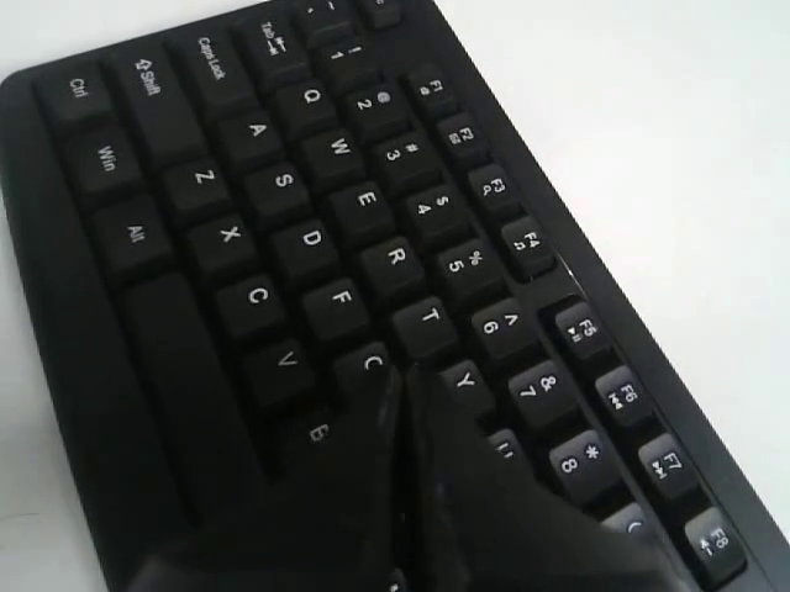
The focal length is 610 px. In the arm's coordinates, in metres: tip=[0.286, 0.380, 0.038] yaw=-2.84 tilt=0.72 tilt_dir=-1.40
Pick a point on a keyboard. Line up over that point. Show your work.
Keyboard: at (275, 200)
Going straight down, the gripper lands at: (385, 451)
Error right in the picture ≈ -0.031 m
Error up in the picture ≈ 0.065 m
Picture right, in the arm's axes = (cos(yaw), sin(yaw)) = (cos(-2.84), sin(-2.84)) = (-0.955, -0.297)
Picture up, in the arm's axes = (-sin(yaw), cos(yaw)) = (0.297, -0.955)
Move = error right × picture right + error up × picture up = -0.031 × (-0.955, -0.297) + 0.065 × (0.297, -0.955) = (0.049, -0.053) m
New position = tip + move = (0.286, 0.380) + (0.049, -0.053) = (0.335, 0.327) m
Distance to move = √(0.049² + (-0.053)²) = 0.072 m
Lined up already (within 0.02 m)? 0.072 ≥ 0.02, so no
